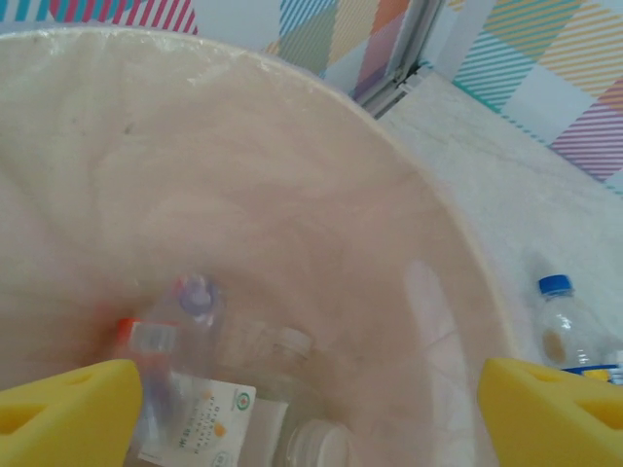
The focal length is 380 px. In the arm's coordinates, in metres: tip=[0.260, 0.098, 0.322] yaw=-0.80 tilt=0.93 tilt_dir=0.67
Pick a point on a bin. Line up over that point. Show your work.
Bin: at (163, 155)
Spot straight below the gripper: (267, 416)
Gap right in the picture ≈ -0.067 m
Gap up in the picture ≈ 0.119 m
Picture right, in the arm's axes = (cos(yaw), sin(yaw)) = (cos(-0.80), sin(-0.80)) = (0.697, -0.717)
Picture up, in the arm's axes = (-sin(yaw), cos(yaw)) = (0.717, 0.697)
Move = gap right · picture right + gap up · picture up = -0.067 · (0.697, -0.717) + 0.119 · (0.717, 0.697) = (0.039, 0.131) m
Goal = tip + move = (0.260, 0.098) + (0.039, 0.131) = (0.299, 0.229) m
Distance to move = √(0.039² + 0.131²) = 0.137 m
Lined up before the move (within 0.02 m)? 0.137 ≥ 0.02, so no
